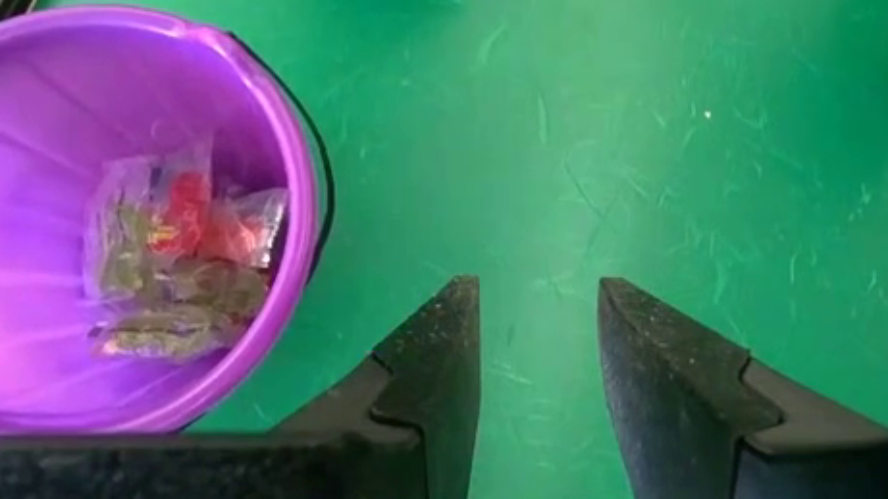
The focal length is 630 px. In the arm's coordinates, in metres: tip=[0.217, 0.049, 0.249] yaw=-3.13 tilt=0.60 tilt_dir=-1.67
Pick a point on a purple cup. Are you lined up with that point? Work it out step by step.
Purple cup: pixel (83, 85)
Spot straight below the gripper: (471, 339)
Gap right in the image ≈ -0.175 m
Gap up in the image ≈ 0.103 m
Image right, in the arm's axes = (cos(yaw), sin(yaw)) = (cos(-3.13), sin(-3.13)) = (-1.000, -0.012)
Image up, in the arm's axes = (-sin(yaw), cos(yaw)) = (0.012, -1.000)
Move = gap right × image right + gap up × image up = -0.175 × (-1.000, -0.012) + 0.103 × (0.012, -1.000) = (0.176, -0.101) m
Target = tip + move = (0.217, 0.049) + (0.176, -0.101) = (0.393, -0.052) m
Length of the move = √(0.176² + (-0.101)²) = 0.203 m
Lined up (within 0.02 m)? 0.203 ≥ 0.02, so no
